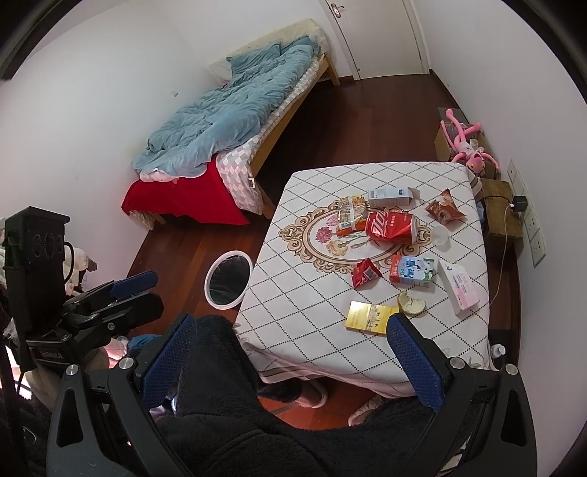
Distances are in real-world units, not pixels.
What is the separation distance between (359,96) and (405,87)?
49.6cm

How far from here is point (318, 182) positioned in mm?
680

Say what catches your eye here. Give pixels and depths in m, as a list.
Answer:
- bed [234, 121]: 0.922 m
- table [304, 293]: 0.507 m

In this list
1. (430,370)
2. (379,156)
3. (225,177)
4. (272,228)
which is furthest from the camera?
(379,156)

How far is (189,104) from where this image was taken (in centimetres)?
189.0

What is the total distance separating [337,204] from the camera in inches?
23.65

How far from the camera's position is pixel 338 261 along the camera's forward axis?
51.3 centimetres

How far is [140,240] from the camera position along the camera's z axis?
189.0 cm

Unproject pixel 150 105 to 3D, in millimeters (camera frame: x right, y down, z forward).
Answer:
(-1502, -1532, 1704)

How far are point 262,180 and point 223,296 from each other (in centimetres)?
96.1

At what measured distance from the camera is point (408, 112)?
4.509 ft

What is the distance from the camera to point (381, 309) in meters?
0.401

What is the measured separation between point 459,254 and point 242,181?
0.905 metres

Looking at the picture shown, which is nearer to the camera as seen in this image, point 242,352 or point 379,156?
point 242,352

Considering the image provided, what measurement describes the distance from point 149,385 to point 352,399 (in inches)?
33.21

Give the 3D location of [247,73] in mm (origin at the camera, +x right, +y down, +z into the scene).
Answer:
(-472, -1854, 1838)

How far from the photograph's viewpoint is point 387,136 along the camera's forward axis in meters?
1.316

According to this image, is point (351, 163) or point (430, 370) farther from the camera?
point (351, 163)
